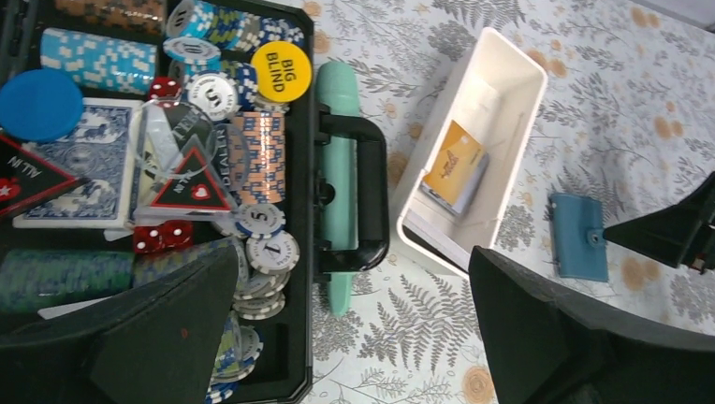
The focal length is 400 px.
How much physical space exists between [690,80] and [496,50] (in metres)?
0.49

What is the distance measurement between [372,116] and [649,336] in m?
0.38

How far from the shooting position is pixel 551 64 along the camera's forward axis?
0.56m

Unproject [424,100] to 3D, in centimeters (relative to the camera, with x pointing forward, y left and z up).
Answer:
(46.2, -7.7, 11.6)

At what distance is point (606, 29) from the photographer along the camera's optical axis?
0.64 meters

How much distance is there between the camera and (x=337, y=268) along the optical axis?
331mm

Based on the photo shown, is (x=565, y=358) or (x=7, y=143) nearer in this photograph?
(x=565, y=358)

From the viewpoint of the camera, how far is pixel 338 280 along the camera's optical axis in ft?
1.15

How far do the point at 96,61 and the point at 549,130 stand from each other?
504mm

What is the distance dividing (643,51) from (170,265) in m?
0.78

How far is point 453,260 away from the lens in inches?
14.30

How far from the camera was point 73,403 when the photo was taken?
64 mm

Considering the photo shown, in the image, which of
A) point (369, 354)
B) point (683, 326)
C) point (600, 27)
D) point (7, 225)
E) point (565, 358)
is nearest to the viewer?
point (565, 358)

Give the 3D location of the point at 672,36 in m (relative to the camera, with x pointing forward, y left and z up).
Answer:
(0.706, -0.560, 0.293)

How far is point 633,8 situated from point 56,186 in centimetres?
84.8

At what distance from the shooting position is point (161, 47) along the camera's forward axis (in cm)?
30.7

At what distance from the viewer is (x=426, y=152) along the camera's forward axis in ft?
1.26

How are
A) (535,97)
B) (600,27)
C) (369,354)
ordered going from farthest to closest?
(600,27) → (535,97) → (369,354)

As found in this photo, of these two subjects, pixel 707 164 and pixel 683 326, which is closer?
pixel 683 326

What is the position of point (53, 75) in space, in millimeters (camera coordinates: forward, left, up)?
(268, 202, 84)

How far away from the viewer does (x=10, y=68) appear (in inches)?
10.58

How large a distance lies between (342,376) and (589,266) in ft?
1.07
